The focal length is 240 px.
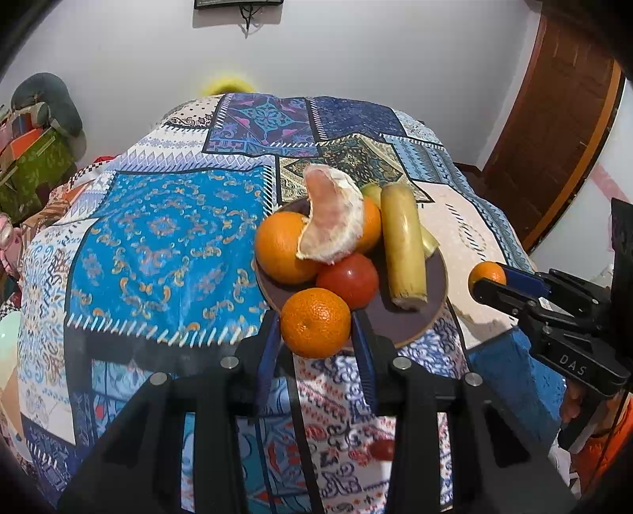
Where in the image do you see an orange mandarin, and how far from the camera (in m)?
[315, 322], 0.109 m

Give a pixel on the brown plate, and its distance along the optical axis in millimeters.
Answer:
(433, 277), 229 millimeters

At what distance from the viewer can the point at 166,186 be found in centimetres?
26.7

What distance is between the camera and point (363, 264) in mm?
187

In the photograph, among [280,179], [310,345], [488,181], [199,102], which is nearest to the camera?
[310,345]

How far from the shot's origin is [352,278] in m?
0.181

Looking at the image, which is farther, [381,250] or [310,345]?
[381,250]

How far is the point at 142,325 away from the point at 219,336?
71 millimetres

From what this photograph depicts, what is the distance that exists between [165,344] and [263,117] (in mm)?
441

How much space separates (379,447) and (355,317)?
0.387 feet

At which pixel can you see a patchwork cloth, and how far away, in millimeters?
(166, 233), 219 millimeters

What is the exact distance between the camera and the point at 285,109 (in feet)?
1.501

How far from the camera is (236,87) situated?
94.9 centimetres

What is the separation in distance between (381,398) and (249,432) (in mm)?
127

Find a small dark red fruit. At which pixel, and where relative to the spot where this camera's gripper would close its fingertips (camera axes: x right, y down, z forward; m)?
(382, 449), offset (0.048, 0.109, 0.002)

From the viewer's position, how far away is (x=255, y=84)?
965mm

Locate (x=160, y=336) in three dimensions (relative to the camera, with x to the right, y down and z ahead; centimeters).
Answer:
(-12.9, 6.7, 16.2)

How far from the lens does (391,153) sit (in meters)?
0.427

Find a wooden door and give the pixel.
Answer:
[554,119]

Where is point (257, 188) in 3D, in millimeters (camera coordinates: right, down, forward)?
(-73, -82, 286)

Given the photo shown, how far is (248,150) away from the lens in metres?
0.360

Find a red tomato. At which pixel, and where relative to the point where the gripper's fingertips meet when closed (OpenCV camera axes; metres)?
(348,279), offset (0.024, -0.017, 0.050)

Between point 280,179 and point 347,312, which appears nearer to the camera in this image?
point 347,312
